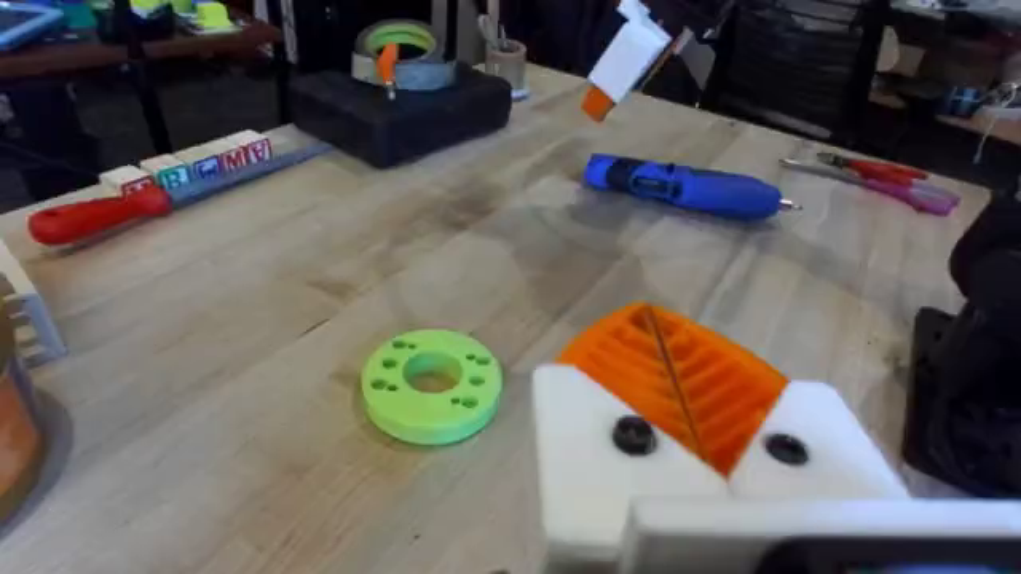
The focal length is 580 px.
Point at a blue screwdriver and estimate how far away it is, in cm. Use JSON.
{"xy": [731, 196], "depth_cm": 59.8}
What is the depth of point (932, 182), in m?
0.761
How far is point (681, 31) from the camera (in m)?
0.470
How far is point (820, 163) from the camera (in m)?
0.769
